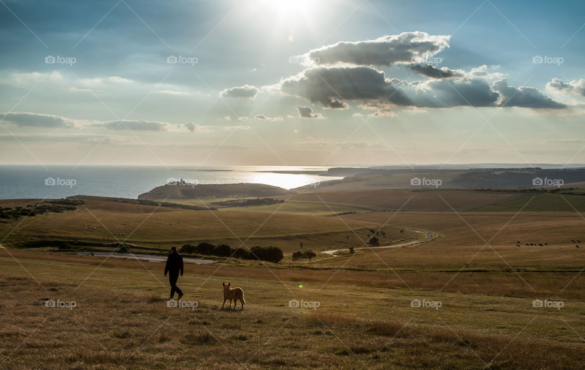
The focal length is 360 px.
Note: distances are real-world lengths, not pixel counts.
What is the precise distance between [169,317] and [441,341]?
10957 millimetres

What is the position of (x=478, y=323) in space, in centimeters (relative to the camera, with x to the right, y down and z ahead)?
(956, 710, 1853)

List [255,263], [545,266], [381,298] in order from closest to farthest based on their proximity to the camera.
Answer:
[381,298], [545,266], [255,263]

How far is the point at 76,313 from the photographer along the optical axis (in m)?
16.0

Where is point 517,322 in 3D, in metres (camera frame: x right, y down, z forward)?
(11.80, 7.22, 18.91)

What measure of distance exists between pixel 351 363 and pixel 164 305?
11033 millimetres

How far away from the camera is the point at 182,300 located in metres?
19.8

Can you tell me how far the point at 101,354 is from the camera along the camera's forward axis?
35.2 ft

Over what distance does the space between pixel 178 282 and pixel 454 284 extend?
2911 centimetres

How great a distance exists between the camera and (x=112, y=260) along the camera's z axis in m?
56.2

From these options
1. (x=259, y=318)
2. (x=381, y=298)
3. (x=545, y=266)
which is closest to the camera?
(x=259, y=318)

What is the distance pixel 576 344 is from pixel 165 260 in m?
64.3

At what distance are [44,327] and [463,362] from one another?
14728mm

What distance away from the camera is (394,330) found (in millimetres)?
13969

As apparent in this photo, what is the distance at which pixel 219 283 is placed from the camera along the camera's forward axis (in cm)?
3409

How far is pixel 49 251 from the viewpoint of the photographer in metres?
74.1

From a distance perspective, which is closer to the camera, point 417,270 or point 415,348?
point 415,348

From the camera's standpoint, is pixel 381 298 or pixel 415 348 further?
pixel 381 298

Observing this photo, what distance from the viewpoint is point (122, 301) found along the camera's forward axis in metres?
18.8

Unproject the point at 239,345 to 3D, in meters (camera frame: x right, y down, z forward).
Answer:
(-1.79, 5.44, 12.24)

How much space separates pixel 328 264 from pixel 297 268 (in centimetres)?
1211

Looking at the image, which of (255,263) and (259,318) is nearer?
(259,318)

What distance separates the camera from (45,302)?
18.0 m
